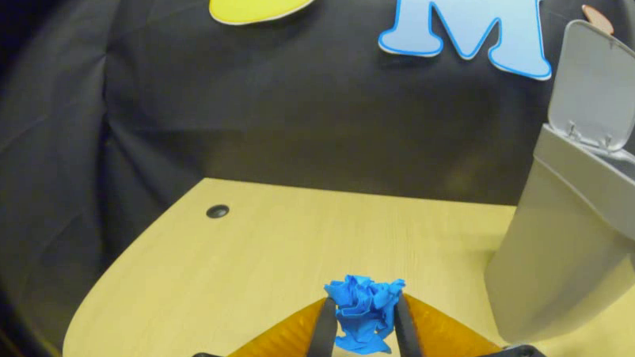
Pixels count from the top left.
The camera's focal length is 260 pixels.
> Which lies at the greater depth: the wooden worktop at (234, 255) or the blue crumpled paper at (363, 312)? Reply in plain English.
The wooden worktop lies farther out.
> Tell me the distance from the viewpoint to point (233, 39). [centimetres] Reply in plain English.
Its depth is about 47.9 cm.
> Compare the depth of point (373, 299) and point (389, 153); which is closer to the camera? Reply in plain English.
Point (373, 299), I think.
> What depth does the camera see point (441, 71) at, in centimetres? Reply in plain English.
That's 42.4 cm.
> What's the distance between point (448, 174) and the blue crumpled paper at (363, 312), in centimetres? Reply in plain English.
They're about 50.1 cm apart.
